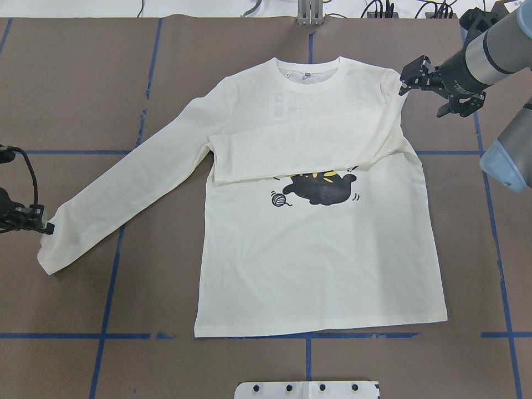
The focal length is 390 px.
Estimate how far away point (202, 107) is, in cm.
91.8
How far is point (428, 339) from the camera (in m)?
0.759
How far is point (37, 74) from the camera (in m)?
0.975
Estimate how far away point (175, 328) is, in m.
0.760
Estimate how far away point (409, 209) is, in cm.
84.9
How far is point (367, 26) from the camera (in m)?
1.033
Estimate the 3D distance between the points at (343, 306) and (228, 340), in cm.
23.5
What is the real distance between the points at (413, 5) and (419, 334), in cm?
98.0
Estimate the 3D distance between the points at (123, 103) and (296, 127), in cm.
42.5
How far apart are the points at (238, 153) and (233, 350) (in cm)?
42.3
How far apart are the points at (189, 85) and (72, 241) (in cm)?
44.7
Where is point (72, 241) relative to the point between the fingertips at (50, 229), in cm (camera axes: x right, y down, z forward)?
1.4, 2.8, 4.7
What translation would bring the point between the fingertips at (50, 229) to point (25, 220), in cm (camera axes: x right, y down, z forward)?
0.0, -2.1, -6.6
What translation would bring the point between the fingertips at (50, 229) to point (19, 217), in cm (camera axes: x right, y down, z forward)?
1.1, -2.9, -9.4
